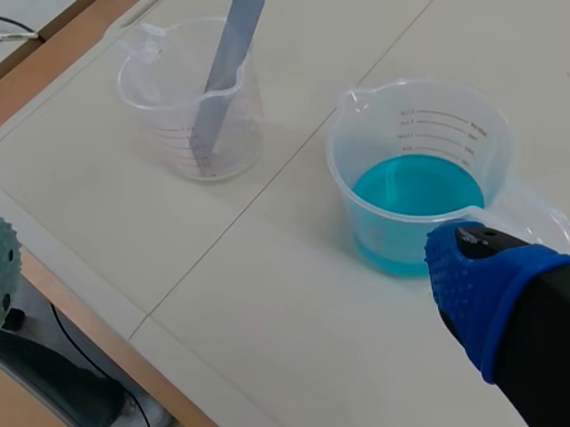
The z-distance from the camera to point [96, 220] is 15.0 in.
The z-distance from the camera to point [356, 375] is 11.1 in.
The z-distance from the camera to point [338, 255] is 12.8 in.
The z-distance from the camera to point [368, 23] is 17.5 in.
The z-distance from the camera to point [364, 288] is 12.2 in.
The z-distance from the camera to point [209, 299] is 12.8 in.
